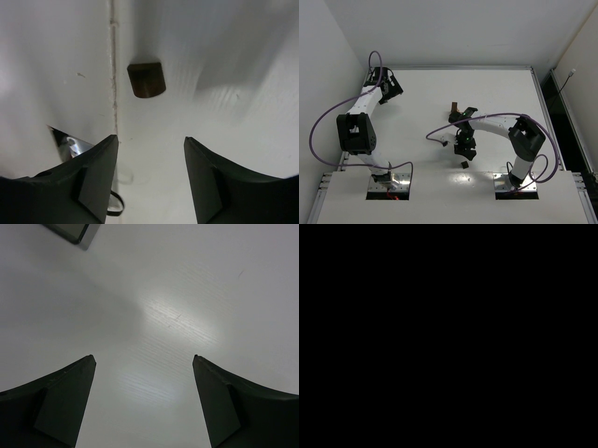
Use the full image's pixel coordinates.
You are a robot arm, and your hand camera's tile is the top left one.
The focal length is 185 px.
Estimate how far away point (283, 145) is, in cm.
17.0
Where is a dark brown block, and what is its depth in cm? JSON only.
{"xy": [146, 80], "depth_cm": 16.8}
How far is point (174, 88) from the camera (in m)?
0.178
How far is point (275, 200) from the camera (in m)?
0.044
